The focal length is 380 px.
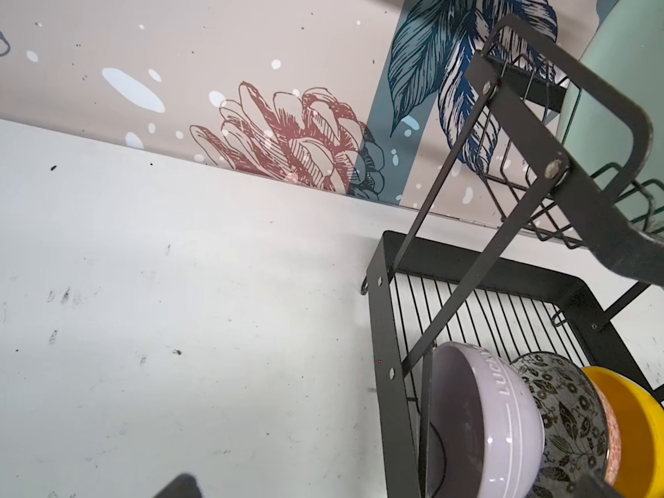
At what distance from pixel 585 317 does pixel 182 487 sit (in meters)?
0.486

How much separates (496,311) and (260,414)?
1.011ft

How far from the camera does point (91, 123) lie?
513 mm

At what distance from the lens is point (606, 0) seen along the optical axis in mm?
453

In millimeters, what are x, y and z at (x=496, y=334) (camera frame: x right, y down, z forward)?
(197, 96, 427)

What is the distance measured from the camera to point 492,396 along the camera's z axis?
0.711 feet

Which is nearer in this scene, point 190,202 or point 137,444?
point 137,444

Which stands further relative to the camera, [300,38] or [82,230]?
[300,38]

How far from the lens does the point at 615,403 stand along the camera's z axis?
0.272m

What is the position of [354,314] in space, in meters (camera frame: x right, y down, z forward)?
(0.026, 0.066, 0.401)

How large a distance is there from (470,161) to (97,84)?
1.622ft

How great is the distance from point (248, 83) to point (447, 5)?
256 mm

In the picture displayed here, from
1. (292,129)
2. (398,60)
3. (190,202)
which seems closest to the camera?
(190,202)

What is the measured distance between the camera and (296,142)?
0.544 metres

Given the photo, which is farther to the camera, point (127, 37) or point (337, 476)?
point (127, 37)

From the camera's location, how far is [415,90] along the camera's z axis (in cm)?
51.4

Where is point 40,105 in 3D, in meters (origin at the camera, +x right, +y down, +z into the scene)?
(-0.328, -0.151, 0.497)

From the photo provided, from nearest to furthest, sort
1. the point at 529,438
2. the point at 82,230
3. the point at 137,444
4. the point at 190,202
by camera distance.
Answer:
the point at 529,438, the point at 137,444, the point at 82,230, the point at 190,202

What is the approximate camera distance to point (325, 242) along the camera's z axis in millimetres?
470

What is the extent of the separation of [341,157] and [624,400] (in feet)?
1.427

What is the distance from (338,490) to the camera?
0.905 ft

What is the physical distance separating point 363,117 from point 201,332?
0.339 m

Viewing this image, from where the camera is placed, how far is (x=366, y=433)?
1.021 ft
